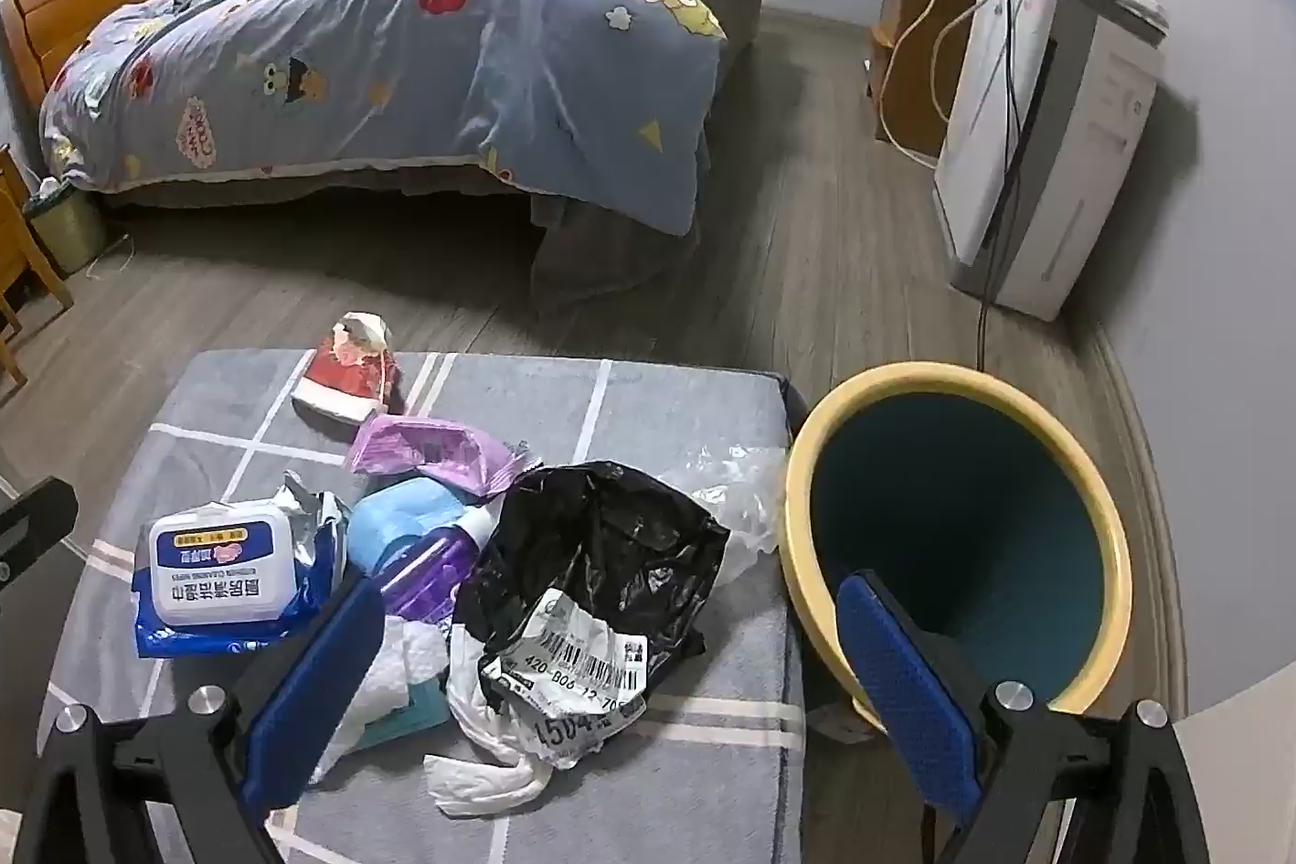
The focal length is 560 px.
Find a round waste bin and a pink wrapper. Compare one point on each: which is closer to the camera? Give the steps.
Round waste bin: pixel (934, 477), depth ≈ 40.3 cm
Pink wrapper: pixel (472, 461), depth ≈ 32.7 cm
Comparison: 32.7 < 40.3
Closer: pink wrapper
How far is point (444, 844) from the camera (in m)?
0.213
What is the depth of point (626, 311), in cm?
79.5
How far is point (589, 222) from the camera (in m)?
0.722
